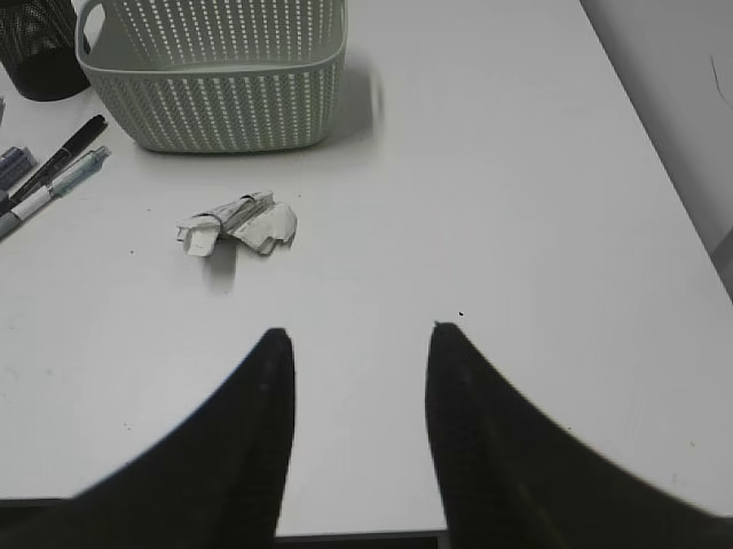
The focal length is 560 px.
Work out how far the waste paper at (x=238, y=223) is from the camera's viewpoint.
roughly 42.2 cm
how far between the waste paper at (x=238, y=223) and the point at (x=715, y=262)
roughly 36.6 cm
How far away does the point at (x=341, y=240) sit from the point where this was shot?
roughly 43.2 cm
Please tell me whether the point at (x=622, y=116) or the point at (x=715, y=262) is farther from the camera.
the point at (x=622, y=116)
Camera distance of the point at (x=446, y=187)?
roughly 46.6 cm
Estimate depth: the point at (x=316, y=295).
roughly 40.1 cm
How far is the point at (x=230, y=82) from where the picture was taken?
roughly 41.9 cm
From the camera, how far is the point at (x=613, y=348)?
roughly 37.5 cm
